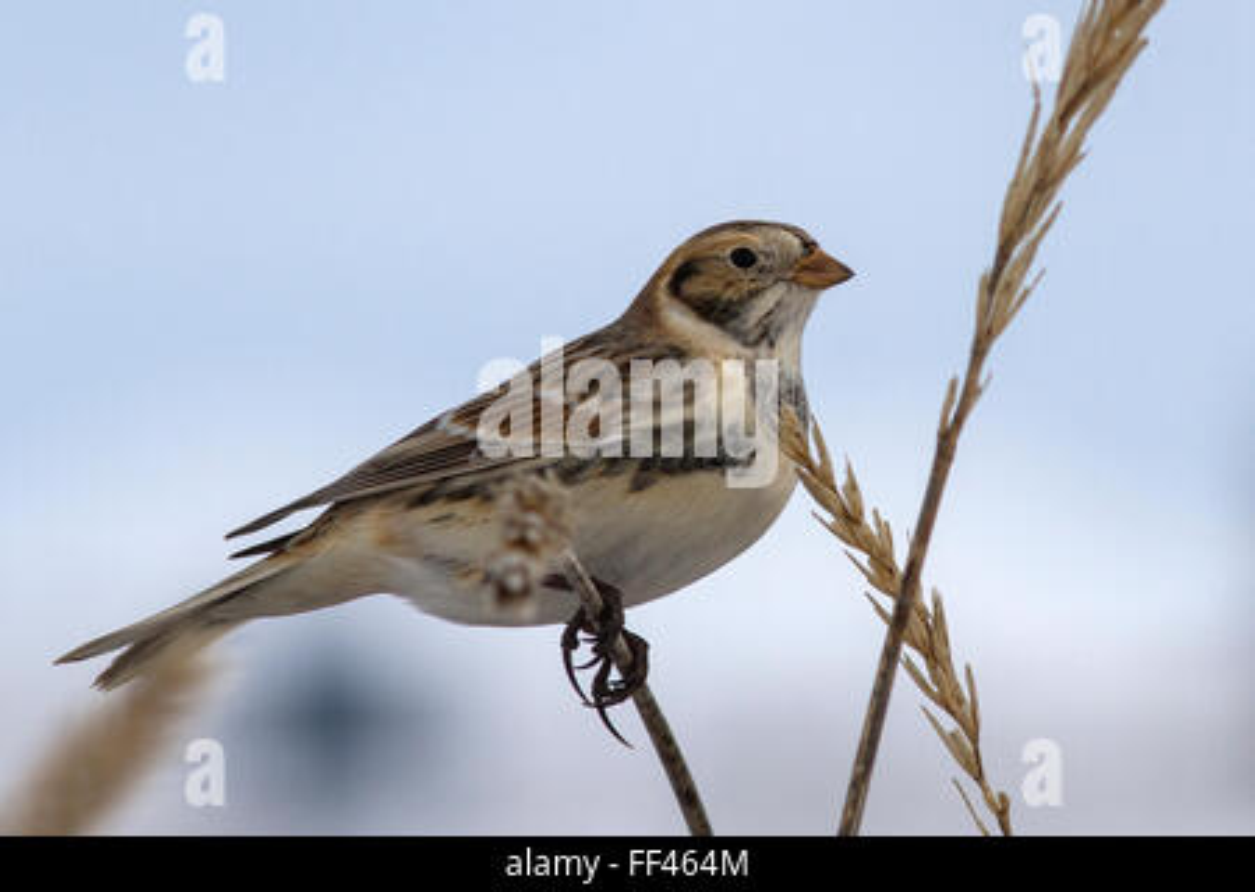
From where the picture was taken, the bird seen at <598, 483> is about 37 cm away.
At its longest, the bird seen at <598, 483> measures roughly 15 cm.
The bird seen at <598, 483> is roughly 6 cm across.
